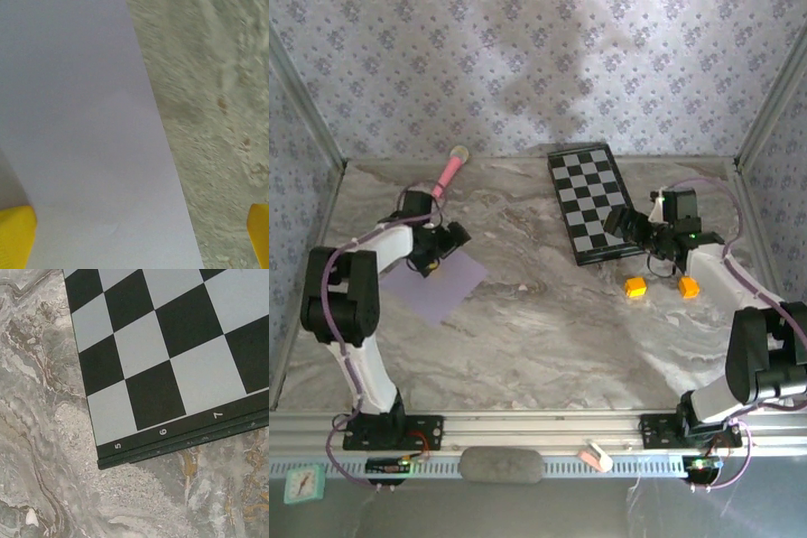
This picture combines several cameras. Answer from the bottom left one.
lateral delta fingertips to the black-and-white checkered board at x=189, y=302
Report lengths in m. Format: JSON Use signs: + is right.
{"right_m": 0.040}

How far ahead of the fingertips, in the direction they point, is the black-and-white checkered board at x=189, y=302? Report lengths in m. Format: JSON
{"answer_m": 0.128}

